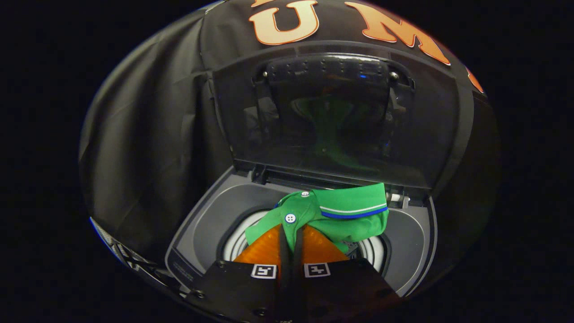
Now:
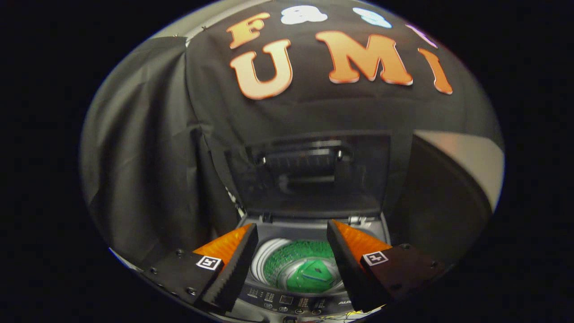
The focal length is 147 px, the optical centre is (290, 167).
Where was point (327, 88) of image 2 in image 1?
[359, 39]
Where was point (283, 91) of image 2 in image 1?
[306, 38]
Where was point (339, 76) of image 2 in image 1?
[373, 34]
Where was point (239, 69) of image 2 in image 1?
[258, 22]
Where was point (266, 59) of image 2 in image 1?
[289, 13]
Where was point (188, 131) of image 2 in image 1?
[192, 77]
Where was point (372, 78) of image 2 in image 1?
[410, 45]
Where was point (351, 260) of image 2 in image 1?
on the gripper
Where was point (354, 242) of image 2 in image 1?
on the gripper
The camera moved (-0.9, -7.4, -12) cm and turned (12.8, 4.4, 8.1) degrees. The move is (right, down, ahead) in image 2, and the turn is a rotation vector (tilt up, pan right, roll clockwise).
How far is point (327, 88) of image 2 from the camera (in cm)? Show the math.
Same point in image 1: (359, 39)
Lens distortion: too large to triangulate
Depth by eye ≈ 46.3 cm
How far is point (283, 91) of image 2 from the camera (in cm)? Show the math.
Same point in image 1: (306, 38)
Lens distortion: too large to triangulate
Depth by eye ≈ 51.7 cm
